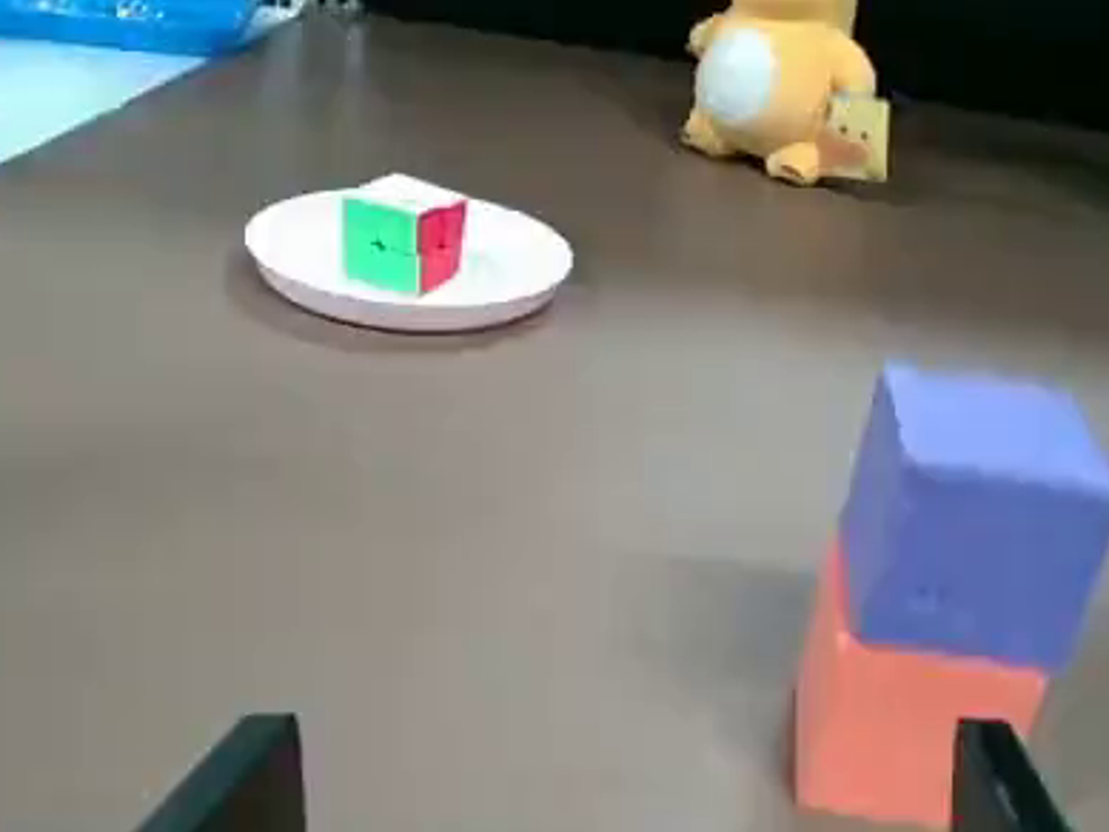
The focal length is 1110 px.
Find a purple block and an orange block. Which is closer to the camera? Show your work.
Purple block: pixel (973, 514), depth ≈ 28.6 cm
Orange block: pixel (896, 736), depth ≈ 32.0 cm
Compare the depths: 28.6 < 32.0
Closer: purple block
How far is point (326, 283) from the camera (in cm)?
58.0
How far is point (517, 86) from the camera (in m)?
1.151
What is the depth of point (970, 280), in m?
0.819
